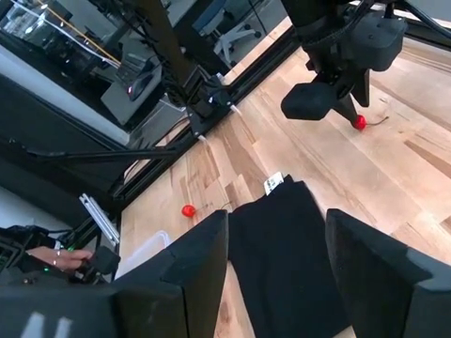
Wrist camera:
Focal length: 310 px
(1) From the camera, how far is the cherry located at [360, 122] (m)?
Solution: 0.449 metres
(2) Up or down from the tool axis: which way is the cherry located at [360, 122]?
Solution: down
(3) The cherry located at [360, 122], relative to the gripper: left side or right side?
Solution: right
